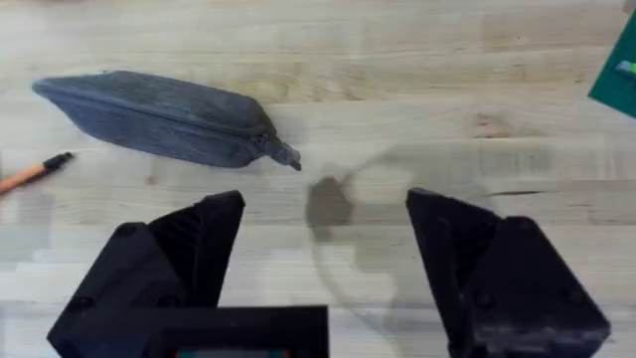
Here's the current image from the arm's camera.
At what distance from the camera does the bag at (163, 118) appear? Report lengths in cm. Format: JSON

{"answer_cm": 32.8}

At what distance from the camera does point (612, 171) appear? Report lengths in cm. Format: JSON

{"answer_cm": 36.6}

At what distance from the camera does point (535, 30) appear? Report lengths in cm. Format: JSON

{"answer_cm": 38.0}

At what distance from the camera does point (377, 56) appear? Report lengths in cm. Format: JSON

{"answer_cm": 39.8}

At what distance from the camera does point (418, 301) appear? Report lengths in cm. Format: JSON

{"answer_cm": 38.4}

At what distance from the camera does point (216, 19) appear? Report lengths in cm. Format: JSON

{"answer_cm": 42.2}

